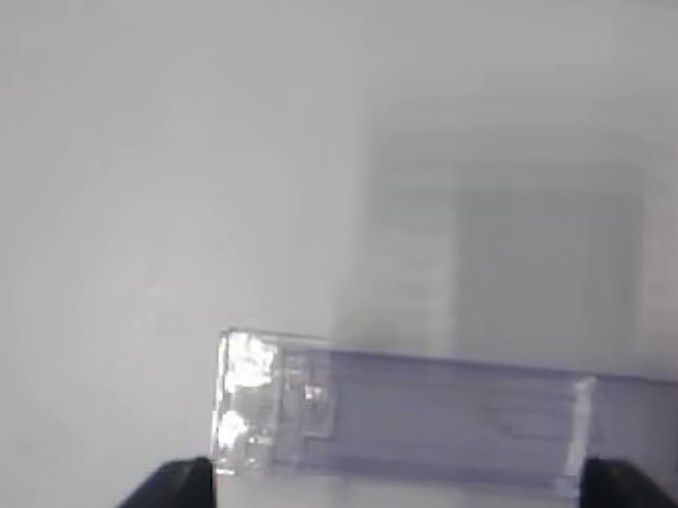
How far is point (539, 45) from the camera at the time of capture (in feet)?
0.878

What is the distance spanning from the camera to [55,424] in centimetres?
26.7

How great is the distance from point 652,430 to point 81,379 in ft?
0.507

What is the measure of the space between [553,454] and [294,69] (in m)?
0.126

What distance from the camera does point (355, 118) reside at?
0.268 m

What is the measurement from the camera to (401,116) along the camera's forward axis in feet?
0.878

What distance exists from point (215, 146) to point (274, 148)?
0.051ft

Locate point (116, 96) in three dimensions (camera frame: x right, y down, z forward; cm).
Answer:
(-5.9, -4.2, 26.8)

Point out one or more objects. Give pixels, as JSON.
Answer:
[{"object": "clear holder", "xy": [430, 417]}]

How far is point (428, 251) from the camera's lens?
267 mm

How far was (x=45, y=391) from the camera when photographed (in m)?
0.267

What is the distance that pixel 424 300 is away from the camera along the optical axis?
26.7 cm

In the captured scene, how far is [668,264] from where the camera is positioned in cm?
26.7

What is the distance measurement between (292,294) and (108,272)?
4.9 cm

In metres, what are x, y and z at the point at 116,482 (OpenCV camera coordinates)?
(-0.059, 0.061, 0.267)
